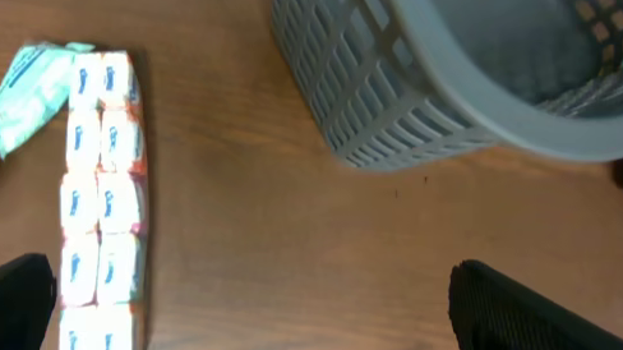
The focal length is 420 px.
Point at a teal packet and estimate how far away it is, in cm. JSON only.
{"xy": [28, 98], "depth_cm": 38.4}
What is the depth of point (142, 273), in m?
0.351
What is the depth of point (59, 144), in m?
0.418
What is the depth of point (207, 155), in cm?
43.3
